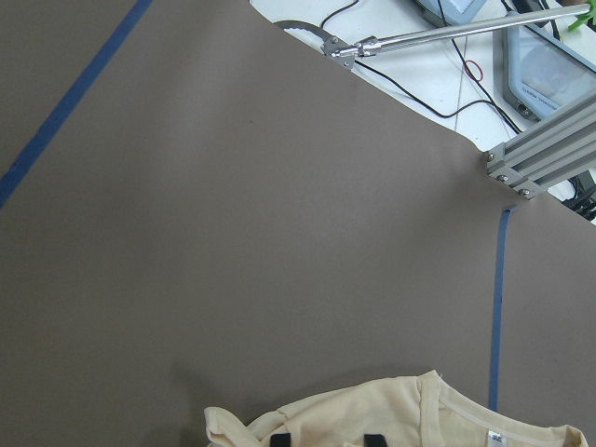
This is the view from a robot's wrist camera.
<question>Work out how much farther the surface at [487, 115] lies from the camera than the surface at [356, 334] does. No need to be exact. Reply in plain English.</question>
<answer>Something like 37 cm.</answer>
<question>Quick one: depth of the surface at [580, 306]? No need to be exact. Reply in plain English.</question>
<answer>That's 46 cm.</answer>
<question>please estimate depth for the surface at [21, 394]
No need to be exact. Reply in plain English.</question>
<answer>It's roughly 23 cm from the lens.</answer>
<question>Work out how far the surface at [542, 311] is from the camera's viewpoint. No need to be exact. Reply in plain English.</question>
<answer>Somewhere near 43 cm.</answer>
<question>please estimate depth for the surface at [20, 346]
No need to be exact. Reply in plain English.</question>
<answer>Depth: 24 cm.</answer>
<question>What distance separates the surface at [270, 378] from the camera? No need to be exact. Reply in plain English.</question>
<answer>29 cm or so.</answer>
